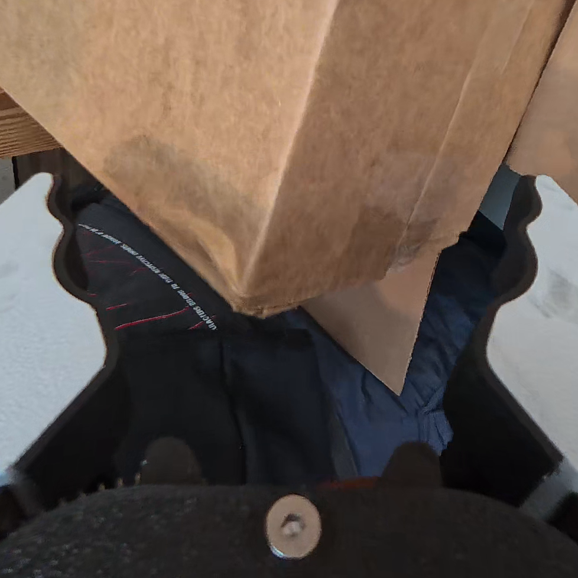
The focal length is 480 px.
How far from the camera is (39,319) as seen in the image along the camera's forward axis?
0.08 m

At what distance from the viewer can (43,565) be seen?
0.174 ft

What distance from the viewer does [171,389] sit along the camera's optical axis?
283 millimetres

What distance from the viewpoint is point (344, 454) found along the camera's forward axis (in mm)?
330

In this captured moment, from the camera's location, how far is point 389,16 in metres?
0.09

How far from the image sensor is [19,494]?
0.214 feet

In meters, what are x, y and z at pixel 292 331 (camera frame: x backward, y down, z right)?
(-0.331, 0.023, 0.002)

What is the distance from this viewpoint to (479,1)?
102mm

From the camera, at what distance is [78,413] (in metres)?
0.07

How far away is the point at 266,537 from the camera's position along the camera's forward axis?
0.06 metres
